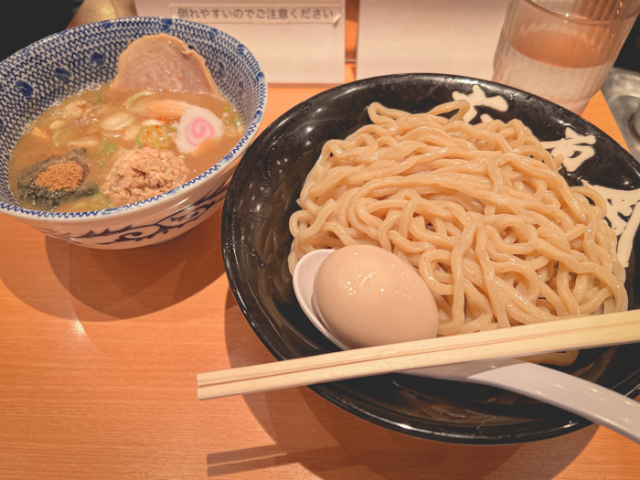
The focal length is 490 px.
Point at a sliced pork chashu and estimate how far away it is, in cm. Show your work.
Pixel: (163, 67)
Edge pixels: (118, 60), (210, 73)
Span in pixels = √((210 − 118)² + (73 − 60)²) = 93 px
Real span ≈ 5.6 cm
Distance from the camera = focal length × real span / span in pixels = 490 × 5.6 / 93 = 29.5 cm
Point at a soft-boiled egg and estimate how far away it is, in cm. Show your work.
Pixel: (373, 298)
Edge pixels: (316, 274), (437, 325)
Span in pixels = √((437 − 316)² + (325 − 274)²) = 131 px
Real span ≈ 5.4 cm
Distance from the camera = focal length × real span / span in pixels = 490 × 5.4 / 131 = 20.2 cm
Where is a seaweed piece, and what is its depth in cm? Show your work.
Pixel: (56, 180)
Edge pixels: (20, 192), (88, 170)
Span in pixels = √((88 − 20)² + (192 − 170)²) = 71 px
Real span ≈ 3.7 cm
Distance from the camera = focal length × real span / span in pixels = 490 × 3.7 / 71 = 25.5 cm
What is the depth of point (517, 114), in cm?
28.6
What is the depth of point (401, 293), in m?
0.20
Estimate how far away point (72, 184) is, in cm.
25.9
